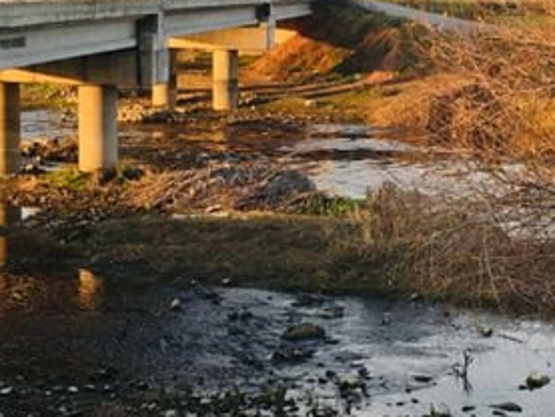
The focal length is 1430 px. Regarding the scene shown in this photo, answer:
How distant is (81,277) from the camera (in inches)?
1028

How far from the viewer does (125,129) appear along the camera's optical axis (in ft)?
171

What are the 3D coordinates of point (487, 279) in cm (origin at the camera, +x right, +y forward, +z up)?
(194, 1315, -66)

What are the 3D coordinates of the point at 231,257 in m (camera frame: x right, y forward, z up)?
(-0.87, 26.97, -0.93)

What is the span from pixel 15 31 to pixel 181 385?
12.0 metres

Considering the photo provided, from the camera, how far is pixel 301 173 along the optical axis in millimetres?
34803

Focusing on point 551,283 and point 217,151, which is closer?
point 551,283

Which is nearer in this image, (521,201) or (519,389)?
(521,201)

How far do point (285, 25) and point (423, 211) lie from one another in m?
60.7

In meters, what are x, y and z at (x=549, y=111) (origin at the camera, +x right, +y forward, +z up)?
(2.40, 12.57, 0.85)

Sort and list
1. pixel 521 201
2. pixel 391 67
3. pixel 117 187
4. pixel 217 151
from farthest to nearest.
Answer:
pixel 391 67 → pixel 217 151 → pixel 117 187 → pixel 521 201

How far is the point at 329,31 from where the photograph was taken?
7331cm

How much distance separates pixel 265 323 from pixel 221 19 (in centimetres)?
3151

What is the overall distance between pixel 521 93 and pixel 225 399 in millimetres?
7303

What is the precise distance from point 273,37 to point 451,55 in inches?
1909

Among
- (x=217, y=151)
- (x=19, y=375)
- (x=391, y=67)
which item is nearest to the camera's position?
(x=19, y=375)

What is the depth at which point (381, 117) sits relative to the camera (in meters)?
38.7

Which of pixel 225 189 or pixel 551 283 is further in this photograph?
pixel 225 189

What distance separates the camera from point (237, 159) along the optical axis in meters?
42.0

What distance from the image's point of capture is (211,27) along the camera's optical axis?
166 ft

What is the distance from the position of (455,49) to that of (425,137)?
1373 mm

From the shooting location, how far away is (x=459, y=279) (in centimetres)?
1289

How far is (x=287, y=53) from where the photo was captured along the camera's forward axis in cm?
7492
